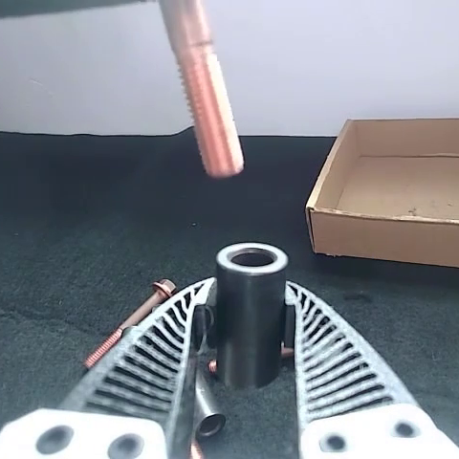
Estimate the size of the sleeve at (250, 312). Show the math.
Real size: about 4.1 cm
Edge pixels: (248, 388), (252, 243)
Size in pixels = sqrt((252 - 248)^2 + (388 - 243)^2) = 145 px
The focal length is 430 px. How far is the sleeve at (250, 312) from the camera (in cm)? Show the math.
Distance from the camera = focal length * real size / size in pixels = 430 * 4.1 / 145 = 12.2 cm
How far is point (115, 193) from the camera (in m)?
0.47
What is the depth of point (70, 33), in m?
0.50
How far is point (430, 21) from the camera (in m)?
0.37
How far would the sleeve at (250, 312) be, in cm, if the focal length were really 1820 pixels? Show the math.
Distance from the camera = focal length * real size / size in pixels = 1820 * 4.1 / 145 = 51.5 cm
